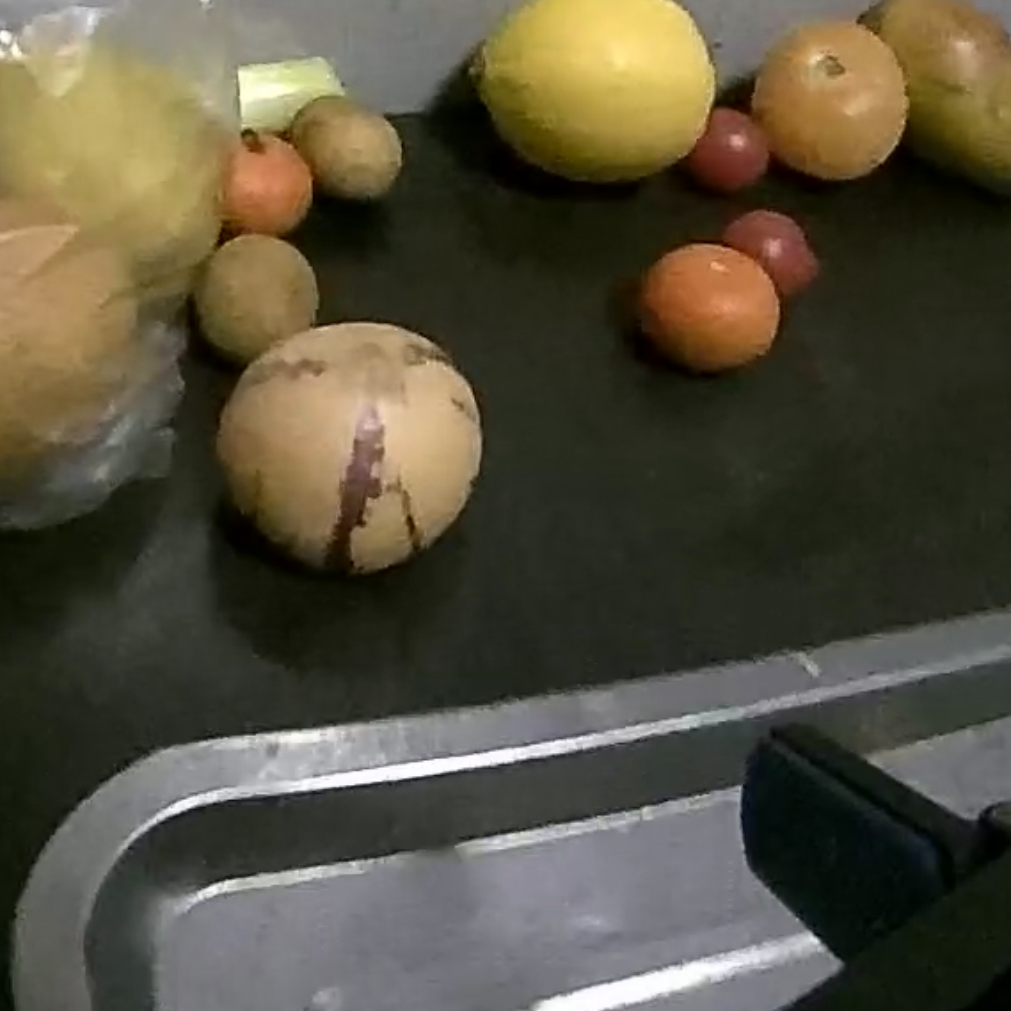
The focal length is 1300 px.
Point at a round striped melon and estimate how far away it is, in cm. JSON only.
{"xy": [350, 445], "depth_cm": 22.1}
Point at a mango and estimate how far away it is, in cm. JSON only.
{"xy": [963, 86], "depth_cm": 33.9}
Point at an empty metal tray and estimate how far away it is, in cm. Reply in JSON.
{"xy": [457, 805], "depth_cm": 19.7}
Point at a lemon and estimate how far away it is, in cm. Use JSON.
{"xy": [594, 80], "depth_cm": 30.1}
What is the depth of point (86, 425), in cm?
21.8
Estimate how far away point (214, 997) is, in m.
0.178
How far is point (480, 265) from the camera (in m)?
0.302
